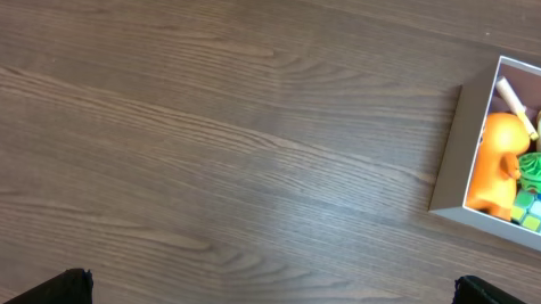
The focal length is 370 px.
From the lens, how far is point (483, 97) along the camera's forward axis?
440 mm

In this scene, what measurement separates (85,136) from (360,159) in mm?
377

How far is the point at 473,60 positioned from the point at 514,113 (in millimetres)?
106

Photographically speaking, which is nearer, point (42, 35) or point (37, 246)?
point (37, 246)

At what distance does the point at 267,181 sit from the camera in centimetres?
49.5

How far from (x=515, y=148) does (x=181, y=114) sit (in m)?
0.431

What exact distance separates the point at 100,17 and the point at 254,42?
230mm

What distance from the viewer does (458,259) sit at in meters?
0.474

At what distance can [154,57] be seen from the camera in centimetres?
53.4

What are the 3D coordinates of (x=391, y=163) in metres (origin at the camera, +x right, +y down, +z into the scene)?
(0.164, 0.016, 0.501)

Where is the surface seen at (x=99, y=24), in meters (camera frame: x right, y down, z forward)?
(-0.250, -0.187, 0.545)

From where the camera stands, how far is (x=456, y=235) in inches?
18.92

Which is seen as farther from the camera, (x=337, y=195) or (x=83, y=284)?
(x=337, y=195)

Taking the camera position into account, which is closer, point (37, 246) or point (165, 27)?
point (37, 246)

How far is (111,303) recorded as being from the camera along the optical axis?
46.2 centimetres

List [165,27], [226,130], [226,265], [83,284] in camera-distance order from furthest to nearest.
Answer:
[165,27], [226,130], [226,265], [83,284]

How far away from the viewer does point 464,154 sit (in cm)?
43.9

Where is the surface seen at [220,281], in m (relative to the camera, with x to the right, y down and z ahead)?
(-0.063, 0.165, 0.468)

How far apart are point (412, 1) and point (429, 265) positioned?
1.256 ft

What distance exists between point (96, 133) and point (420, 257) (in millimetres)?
465

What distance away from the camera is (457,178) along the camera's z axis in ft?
1.420

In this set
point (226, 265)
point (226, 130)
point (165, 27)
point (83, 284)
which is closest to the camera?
point (83, 284)

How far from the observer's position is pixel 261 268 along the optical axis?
47.1 cm
